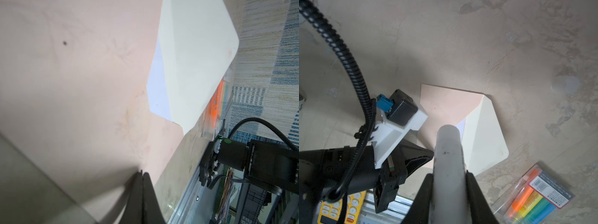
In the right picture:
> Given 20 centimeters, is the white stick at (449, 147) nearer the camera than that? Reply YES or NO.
YES
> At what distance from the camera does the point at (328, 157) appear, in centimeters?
15.4
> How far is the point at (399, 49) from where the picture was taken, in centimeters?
21.5
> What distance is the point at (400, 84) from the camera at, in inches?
9.0
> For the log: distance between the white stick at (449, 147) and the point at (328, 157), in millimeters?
157
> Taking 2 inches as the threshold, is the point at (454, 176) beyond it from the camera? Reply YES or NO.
YES
